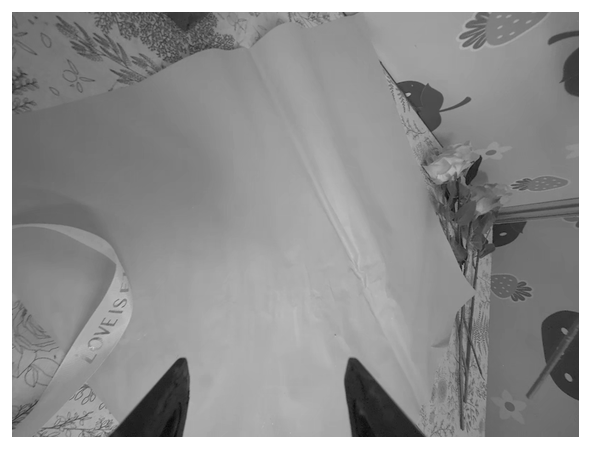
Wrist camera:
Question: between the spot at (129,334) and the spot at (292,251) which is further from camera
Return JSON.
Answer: {"estimate": "spot at (292,251)"}

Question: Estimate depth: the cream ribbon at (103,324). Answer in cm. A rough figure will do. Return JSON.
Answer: {"estimate_cm": 15}

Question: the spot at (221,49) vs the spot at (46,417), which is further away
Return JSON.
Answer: {"estimate": "spot at (221,49)"}

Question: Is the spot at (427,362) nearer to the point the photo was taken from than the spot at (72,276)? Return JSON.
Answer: {"estimate": false}

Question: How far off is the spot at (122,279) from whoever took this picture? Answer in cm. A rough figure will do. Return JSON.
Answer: {"estimate_cm": 16}

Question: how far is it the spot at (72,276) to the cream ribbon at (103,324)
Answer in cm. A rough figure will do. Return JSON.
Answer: {"estimate_cm": 4}

